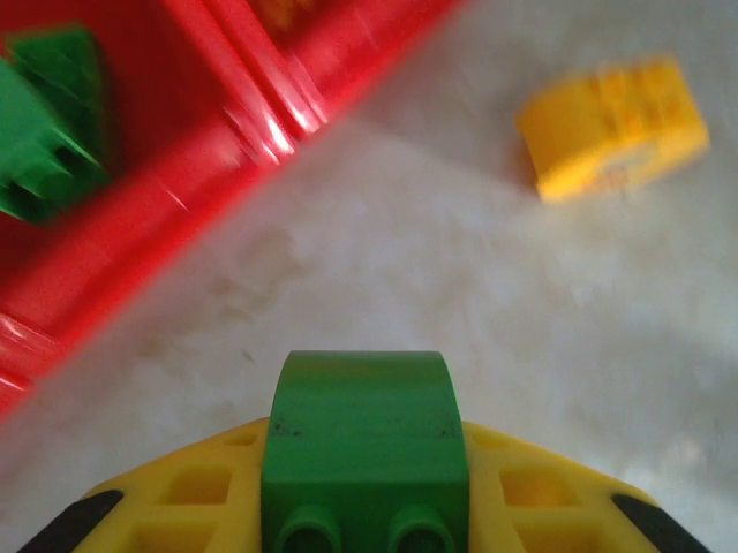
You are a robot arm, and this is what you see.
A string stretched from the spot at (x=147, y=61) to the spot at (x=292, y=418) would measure 196 millimetres.
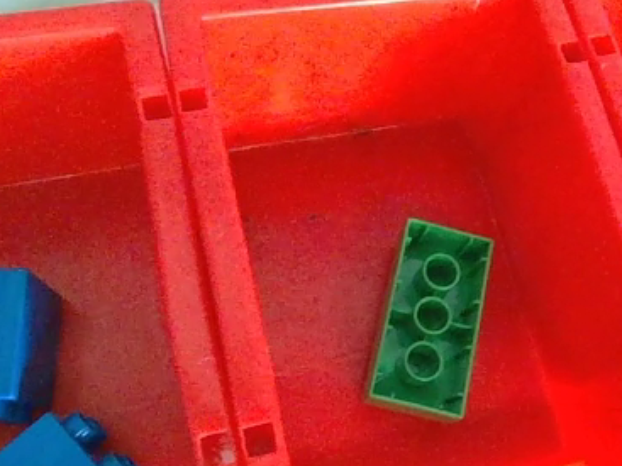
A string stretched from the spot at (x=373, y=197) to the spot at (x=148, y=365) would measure 102 millimetres.
